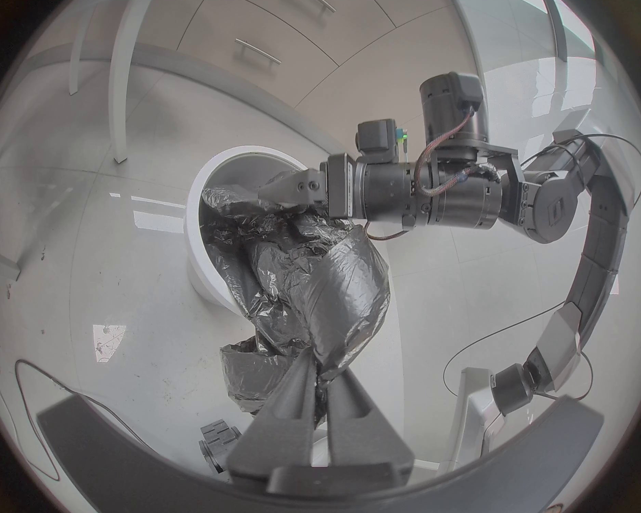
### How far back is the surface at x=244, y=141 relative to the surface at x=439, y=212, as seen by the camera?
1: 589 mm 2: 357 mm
2

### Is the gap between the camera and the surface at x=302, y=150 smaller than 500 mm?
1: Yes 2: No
2

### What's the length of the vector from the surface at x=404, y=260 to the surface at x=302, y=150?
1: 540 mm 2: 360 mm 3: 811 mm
3

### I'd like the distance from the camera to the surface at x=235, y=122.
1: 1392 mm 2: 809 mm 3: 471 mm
3

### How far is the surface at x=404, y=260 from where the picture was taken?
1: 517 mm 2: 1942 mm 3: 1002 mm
3

